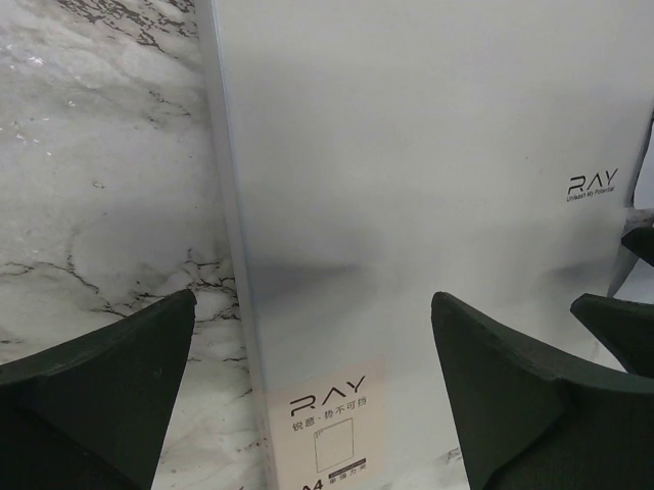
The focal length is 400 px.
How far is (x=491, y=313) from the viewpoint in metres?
0.217

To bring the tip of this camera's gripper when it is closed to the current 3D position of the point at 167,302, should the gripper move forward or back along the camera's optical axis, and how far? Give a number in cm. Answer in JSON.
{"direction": "back", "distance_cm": 1.9}

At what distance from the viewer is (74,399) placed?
7.9cm

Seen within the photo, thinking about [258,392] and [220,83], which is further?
[258,392]

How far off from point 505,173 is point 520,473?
14.1 cm

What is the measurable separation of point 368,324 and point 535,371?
0.351ft

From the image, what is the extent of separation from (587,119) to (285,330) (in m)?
0.181

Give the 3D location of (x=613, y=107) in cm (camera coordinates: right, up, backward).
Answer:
(14.7, 7.4, -20.5)

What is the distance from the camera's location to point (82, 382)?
0.081 meters

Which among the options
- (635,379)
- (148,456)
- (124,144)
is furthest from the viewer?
(124,144)

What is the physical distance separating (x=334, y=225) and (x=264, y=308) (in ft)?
0.140

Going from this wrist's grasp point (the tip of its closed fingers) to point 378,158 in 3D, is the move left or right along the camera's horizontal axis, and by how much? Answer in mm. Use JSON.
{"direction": "right", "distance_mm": 25}

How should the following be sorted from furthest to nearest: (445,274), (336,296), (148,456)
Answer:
(445,274) > (336,296) > (148,456)

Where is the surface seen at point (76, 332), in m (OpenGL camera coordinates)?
(-0.098, -0.032, -0.152)

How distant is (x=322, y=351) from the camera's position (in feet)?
0.572

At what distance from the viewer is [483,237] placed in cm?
19.5

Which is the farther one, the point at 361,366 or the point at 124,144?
the point at 361,366

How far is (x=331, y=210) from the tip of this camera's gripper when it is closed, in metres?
0.035

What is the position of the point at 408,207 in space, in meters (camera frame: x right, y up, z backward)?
(0.033, 0.018, -0.169)

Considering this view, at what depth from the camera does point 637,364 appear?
7.11 inches

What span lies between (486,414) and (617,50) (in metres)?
0.196

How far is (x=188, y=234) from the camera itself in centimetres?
15.5

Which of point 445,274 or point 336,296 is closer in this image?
point 336,296

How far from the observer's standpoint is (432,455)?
0.778 feet

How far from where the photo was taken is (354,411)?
195 mm

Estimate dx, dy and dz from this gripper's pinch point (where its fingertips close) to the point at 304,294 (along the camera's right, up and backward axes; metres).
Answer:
(-0.004, 0.001, -0.012)
